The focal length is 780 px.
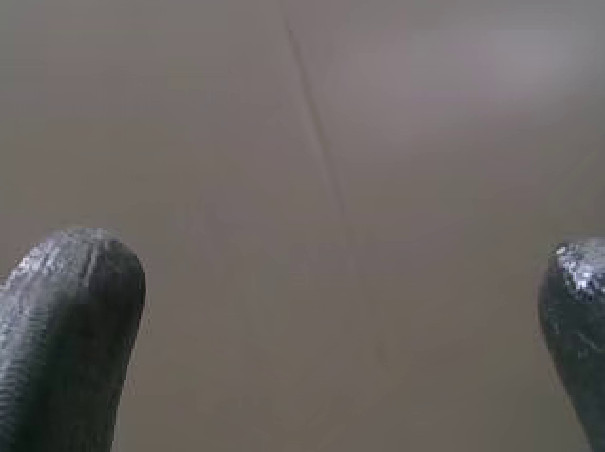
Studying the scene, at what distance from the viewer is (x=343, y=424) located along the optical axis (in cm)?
29.3

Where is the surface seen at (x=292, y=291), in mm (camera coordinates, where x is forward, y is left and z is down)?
(265, 4, 22)

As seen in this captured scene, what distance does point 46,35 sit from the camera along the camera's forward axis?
0.652 feet

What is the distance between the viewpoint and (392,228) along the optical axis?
285 mm

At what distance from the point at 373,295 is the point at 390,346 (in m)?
0.025

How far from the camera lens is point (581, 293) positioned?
0.296ft

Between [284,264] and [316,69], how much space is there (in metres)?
0.066

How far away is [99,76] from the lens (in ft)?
0.686

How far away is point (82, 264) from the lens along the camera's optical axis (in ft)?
0.291

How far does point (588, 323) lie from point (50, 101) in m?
0.158

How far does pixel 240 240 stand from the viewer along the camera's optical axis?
0.247 m

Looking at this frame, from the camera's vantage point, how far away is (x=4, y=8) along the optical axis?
19.1cm

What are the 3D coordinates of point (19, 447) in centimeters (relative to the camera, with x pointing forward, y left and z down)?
(6.4, 2.3, 1.8)

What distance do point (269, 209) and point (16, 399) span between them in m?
0.187

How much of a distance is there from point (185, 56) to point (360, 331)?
0.124 metres

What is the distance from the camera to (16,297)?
8.0 cm

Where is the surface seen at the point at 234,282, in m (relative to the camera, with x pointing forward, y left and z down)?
(0.250, 0.022, 0.018)

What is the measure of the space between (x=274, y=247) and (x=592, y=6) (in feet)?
0.573
